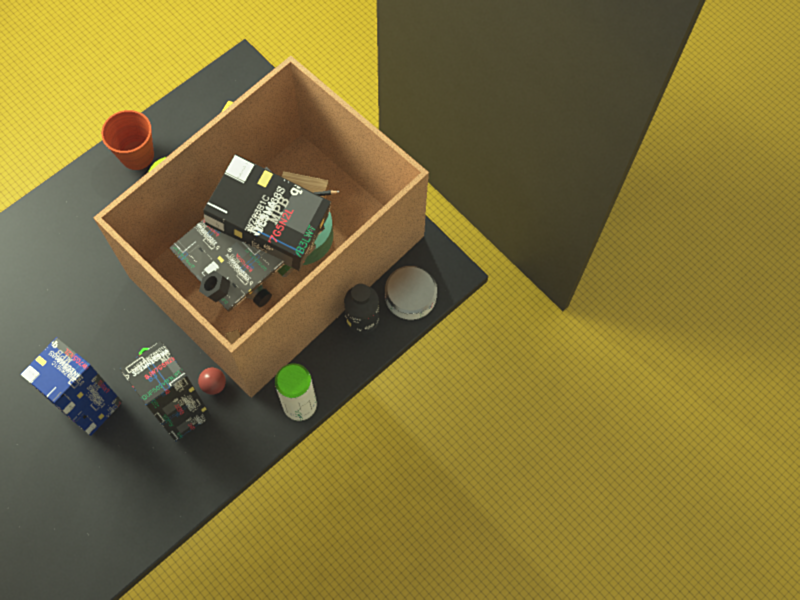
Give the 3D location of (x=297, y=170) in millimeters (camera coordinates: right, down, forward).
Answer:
(-179, -226, 1761)

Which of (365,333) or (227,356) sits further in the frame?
(365,333)

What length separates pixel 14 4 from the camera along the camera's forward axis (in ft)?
9.09

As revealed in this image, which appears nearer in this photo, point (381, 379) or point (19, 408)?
point (19, 408)

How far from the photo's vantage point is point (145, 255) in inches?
65.32

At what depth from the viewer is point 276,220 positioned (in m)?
1.49

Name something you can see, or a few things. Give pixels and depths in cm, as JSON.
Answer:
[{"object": "box", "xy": [266, 212], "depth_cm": 149.3}]

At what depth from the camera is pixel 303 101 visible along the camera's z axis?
5.473ft

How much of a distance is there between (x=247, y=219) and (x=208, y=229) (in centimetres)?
8.9

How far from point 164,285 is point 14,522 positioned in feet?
1.46

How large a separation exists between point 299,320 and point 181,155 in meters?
0.31

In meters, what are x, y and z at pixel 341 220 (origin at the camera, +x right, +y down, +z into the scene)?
(-0.100, -0.136, 1.725)

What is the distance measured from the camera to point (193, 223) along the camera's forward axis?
170.9cm

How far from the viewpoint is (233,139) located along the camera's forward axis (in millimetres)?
1618

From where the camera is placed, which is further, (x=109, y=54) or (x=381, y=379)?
(x=109, y=54)

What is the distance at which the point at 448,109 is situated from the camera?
2202 millimetres

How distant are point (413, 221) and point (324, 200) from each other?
0.18m

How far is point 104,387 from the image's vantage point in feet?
4.97
